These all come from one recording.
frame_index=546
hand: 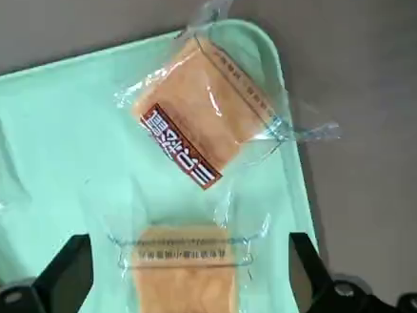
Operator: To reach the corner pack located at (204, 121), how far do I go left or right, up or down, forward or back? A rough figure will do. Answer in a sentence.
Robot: It's 0 cm to the right, 4 cm up and 8 cm forward.
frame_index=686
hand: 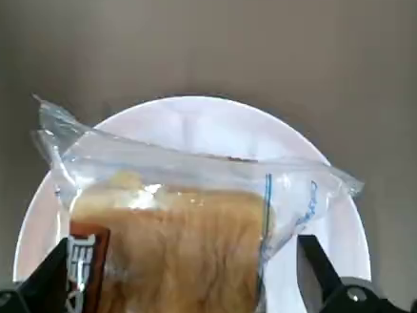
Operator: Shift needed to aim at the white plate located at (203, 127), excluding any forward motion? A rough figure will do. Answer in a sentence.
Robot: Move 0 cm to the right and 4 cm up.
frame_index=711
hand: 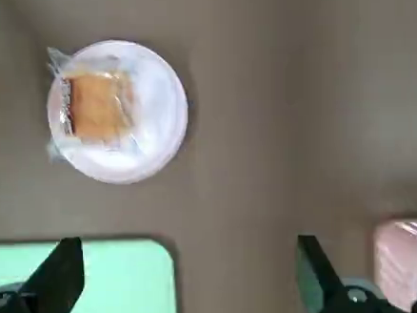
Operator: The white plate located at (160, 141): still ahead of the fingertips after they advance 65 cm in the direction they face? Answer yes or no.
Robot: no
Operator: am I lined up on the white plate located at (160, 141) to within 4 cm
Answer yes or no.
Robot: no
